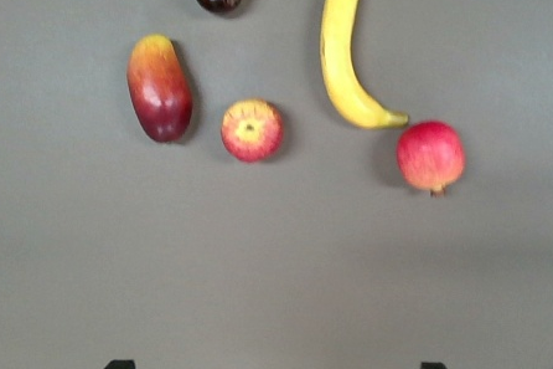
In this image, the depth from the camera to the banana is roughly 0.537 meters.
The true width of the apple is 0.068 meters.
